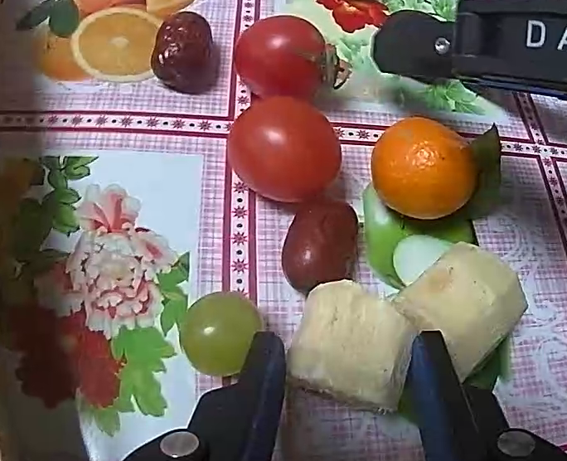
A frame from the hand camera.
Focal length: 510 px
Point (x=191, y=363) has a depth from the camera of 13.0 cm.
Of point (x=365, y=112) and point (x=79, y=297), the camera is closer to point (x=79, y=297).
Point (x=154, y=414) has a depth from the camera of 12.8 cm.
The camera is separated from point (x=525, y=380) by 14.2 cm.
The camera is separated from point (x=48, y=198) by 15.4 cm.
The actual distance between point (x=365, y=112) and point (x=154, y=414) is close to 12.9 cm.
